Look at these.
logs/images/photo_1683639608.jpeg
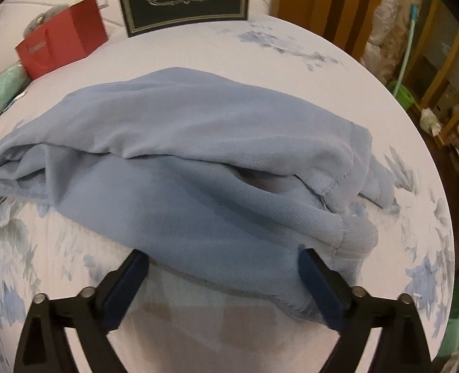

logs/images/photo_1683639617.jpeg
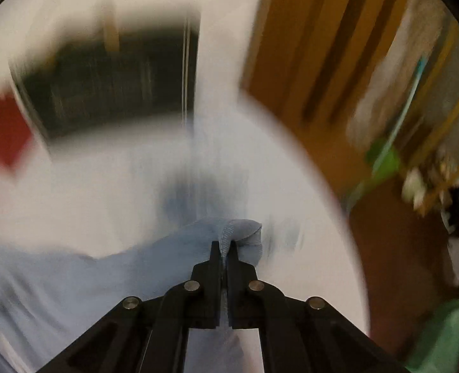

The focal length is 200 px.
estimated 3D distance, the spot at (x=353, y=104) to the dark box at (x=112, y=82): 822 millimeters
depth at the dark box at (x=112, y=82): 216 millimeters
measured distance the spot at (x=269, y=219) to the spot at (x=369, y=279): 1252 millimeters
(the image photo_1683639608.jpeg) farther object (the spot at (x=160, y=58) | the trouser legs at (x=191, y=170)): The spot at (x=160, y=58)
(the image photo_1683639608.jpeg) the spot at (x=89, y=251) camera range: 108 millimeters
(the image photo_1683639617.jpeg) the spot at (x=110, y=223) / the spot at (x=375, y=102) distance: 1004 millimeters
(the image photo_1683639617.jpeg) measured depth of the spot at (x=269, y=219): 264 millimeters
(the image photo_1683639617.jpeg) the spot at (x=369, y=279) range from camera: 946 millimeters
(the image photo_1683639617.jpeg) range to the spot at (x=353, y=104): 639 millimeters
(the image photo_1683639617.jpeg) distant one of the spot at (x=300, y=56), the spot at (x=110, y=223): The spot at (x=300, y=56)
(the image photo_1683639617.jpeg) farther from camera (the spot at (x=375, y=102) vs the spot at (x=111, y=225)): The spot at (x=375, y=102)
